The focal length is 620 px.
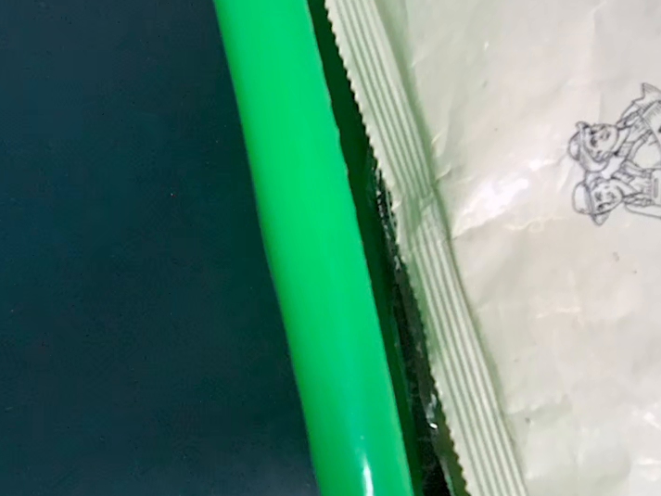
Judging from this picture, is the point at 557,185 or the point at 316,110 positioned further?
the point at 557,185

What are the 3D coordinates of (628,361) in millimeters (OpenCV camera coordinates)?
(65, 25, 146)

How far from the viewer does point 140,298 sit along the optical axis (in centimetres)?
20.1

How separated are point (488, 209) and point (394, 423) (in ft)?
0.19

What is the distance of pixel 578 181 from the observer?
0.16 meters

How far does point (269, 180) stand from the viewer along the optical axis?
116mm

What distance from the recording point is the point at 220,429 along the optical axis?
198 mm

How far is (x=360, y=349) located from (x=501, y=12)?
0.09 meters

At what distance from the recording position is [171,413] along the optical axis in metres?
0.20

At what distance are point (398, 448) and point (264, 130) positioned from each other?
0.06 m

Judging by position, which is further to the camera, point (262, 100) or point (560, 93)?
point (560, 93)

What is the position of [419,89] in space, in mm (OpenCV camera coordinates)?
(20, -34, 161)

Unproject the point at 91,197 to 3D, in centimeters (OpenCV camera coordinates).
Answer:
(-8.0, -1.5, 20.4)

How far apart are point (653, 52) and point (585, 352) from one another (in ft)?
0.21

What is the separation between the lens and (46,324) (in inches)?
7.68

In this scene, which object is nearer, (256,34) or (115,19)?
(256,34)

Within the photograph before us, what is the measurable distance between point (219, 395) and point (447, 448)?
81 millimetres

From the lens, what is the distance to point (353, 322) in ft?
0.38

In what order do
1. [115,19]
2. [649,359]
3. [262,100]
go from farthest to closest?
[115,19]
[649,359]
[262,100]

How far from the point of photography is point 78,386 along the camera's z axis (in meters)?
0.19

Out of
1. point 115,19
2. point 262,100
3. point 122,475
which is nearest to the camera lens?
point 262,100

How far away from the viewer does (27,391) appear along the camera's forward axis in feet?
0.63

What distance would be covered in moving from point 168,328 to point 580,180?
125mm
